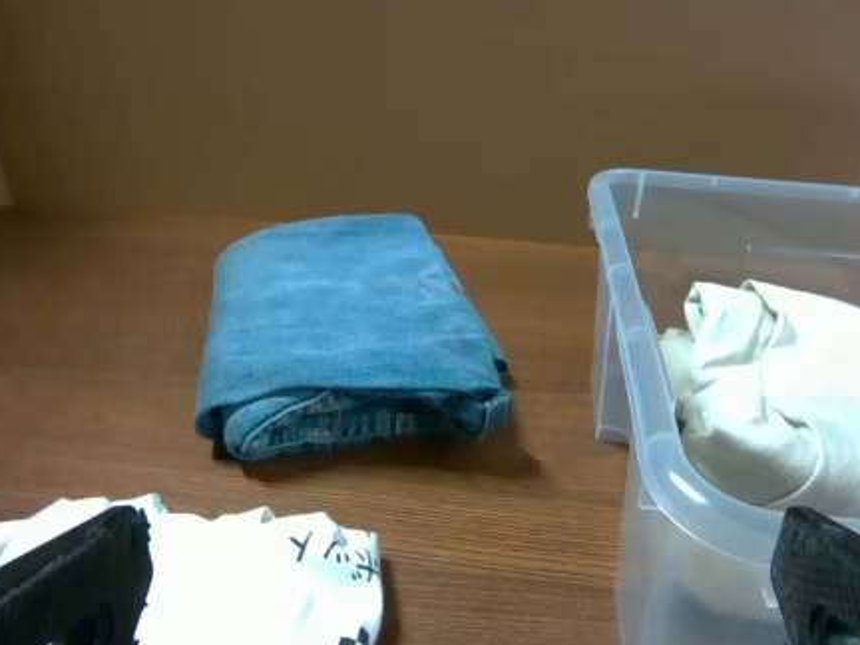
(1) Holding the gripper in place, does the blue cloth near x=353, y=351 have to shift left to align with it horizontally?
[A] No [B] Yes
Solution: A
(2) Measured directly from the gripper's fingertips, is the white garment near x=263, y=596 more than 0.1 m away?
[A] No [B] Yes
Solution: B
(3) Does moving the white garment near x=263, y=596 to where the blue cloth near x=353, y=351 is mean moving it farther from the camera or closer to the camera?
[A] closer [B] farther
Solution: B
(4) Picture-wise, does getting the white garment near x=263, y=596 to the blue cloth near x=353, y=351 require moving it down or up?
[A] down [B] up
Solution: B
